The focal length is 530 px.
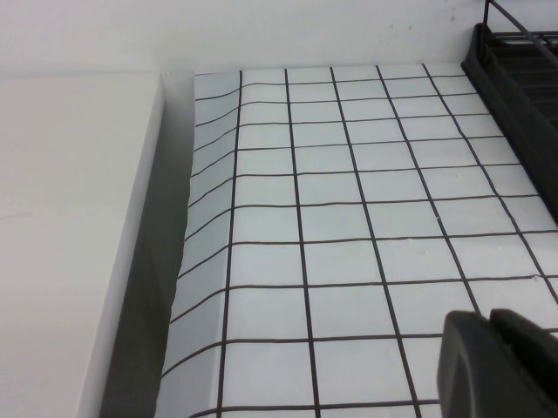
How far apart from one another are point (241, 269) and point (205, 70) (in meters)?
0.317

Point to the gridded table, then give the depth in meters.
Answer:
(349,219), 0.413 meters

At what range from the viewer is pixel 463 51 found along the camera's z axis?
60.5 cm

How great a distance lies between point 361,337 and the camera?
32.5 cm

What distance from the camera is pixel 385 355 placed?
0.315 meters

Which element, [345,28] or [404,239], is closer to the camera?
[404,239]

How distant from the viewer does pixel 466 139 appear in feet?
1.635

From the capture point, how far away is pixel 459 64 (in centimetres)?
61.7

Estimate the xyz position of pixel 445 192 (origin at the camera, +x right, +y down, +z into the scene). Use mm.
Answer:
(135, -18, 438)

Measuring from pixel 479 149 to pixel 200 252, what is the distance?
27.2 centimetres

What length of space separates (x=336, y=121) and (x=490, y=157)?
0.147 m

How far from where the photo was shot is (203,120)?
541 millimetres

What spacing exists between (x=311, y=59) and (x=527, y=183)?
0.910 feet

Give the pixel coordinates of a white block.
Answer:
(71, 226)

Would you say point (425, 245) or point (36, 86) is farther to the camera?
point (36, 86)

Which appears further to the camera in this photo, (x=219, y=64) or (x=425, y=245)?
(x=219, y=64)

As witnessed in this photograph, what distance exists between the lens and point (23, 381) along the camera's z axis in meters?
0.305

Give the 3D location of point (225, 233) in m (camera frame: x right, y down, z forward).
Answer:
(-0.042, 0.015, 0.403)

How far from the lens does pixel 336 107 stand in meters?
0.550
